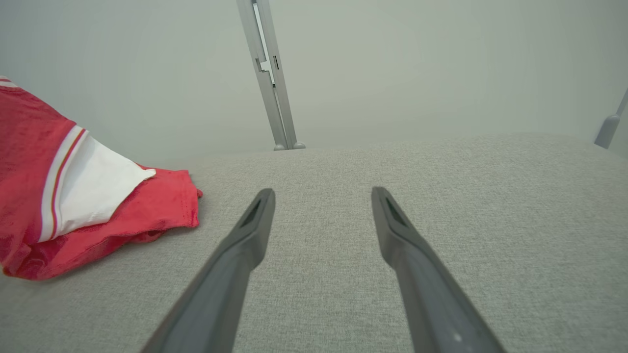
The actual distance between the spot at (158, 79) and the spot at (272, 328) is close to 80.7 cm.
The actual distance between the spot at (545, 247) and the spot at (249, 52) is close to 71.8 cm.
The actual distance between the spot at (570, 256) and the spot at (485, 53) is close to 61.0 cm.
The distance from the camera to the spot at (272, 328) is 17.9 cm.
